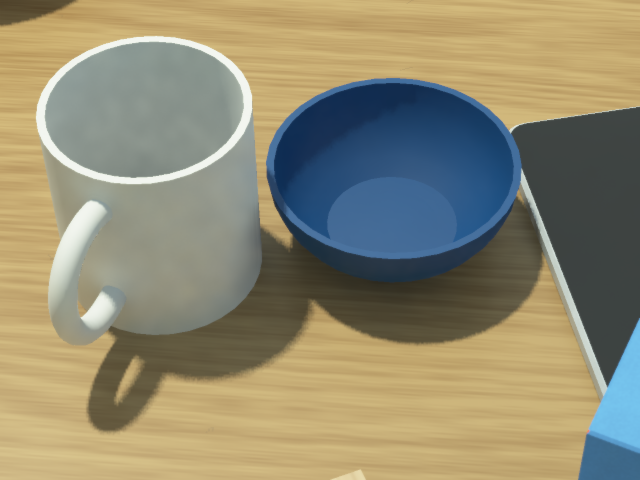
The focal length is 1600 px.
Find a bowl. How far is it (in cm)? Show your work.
Position in the image: (393, 177)
Edge pixels: (268, 180), (520, 180)
Apparent span = 520 - 268 = 252 px
Actual span ≈ 9.6 cm
Depth = focal length × actual span / apparent span = 1600 × 9.6 / 252 = 61.0 cm
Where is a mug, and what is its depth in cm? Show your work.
Position in the image: (155, 225)
Edge pixels: (139, 37), (158, 334)
Apparent span = √((158 - 139)² + (334 - 37)²) = 298 px
Actual span ≈ 11.2 cm
Depth = focal length × actual span / apparent span = 1600 × 11.2 / 298 = 60.1 cm
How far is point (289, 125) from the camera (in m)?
0.628
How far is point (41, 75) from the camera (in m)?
0.706
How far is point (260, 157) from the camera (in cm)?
66.9
